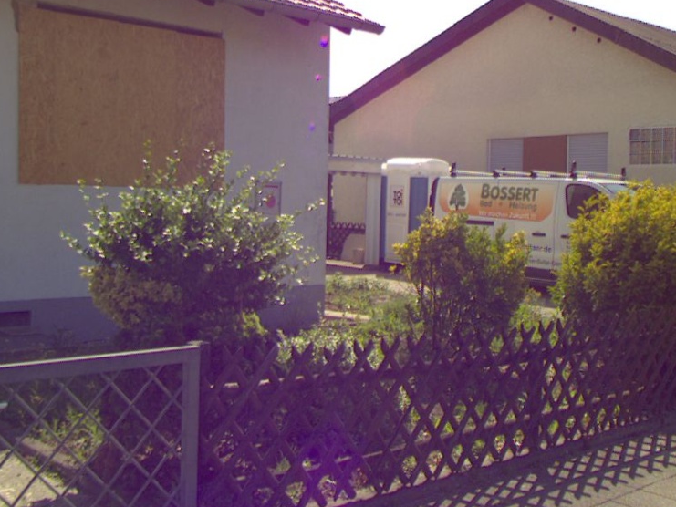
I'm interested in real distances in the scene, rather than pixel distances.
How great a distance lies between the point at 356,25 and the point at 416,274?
3.32m

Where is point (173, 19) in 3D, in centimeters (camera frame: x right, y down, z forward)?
(-169, -232, 915)

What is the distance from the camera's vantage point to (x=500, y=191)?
1559cm

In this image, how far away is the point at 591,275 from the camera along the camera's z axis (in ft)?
25.7

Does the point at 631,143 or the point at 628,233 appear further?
the point at 631,143

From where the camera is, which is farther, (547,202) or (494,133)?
(494,133)

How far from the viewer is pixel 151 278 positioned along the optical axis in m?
4.72

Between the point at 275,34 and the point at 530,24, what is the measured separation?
13.2 meters

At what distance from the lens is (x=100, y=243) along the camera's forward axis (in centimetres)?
485

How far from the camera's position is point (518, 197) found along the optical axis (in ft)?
50.3

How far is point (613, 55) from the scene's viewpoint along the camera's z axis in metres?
20.2

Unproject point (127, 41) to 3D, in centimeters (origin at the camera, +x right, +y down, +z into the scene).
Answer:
(-208, -202, 879)

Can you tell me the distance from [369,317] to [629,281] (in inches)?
131

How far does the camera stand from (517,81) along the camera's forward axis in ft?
72.4

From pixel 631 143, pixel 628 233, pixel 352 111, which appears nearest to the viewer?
pixel 628 233

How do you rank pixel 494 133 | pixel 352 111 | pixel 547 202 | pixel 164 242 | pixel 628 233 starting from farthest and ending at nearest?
pixel 352 111 > pixel 494 133 > pixel 547 202 > pixel 628 233 > pixel 164 242

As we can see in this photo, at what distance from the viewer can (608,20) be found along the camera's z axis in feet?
64.5

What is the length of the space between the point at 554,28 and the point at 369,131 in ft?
21.1

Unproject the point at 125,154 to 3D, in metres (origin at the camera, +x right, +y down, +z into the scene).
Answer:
(-2.11, -0.95, 8.86)

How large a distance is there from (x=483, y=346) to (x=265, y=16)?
165 inches

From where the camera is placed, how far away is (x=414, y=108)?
2449 centimetres

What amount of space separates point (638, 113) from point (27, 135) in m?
15.1

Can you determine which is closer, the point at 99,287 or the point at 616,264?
the point at 99,287
